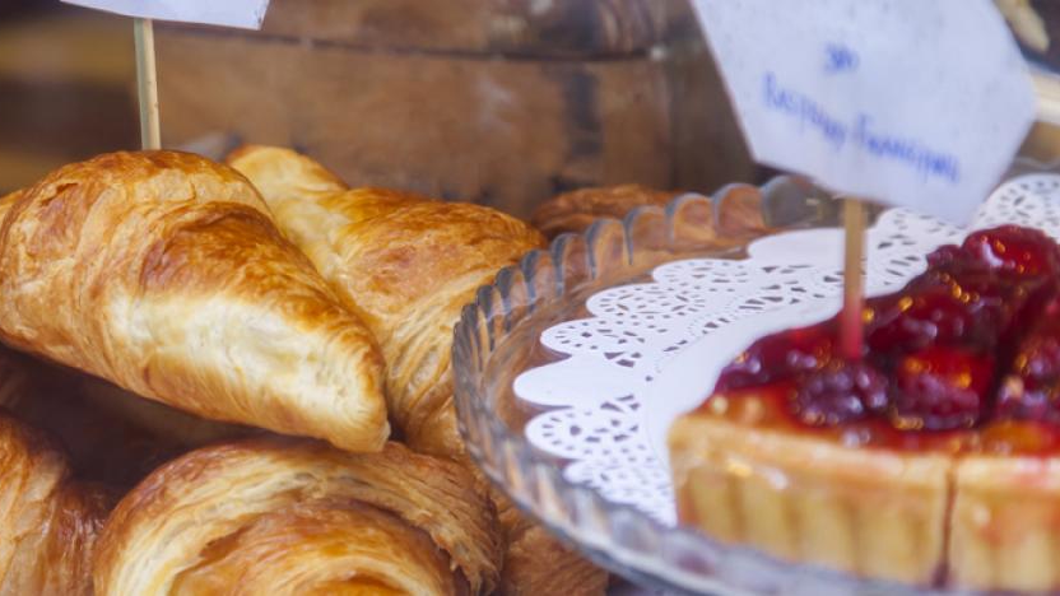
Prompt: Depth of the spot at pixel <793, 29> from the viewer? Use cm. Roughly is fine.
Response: Close to 73 cm.

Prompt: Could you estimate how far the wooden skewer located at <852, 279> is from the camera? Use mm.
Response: It's about 754 mm away.

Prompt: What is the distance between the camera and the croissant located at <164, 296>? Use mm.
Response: Approximately 838 mm.

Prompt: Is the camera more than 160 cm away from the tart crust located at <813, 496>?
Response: no

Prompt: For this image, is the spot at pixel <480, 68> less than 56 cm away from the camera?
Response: no

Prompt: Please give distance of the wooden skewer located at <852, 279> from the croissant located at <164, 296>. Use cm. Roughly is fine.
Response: It's about 21 cm.

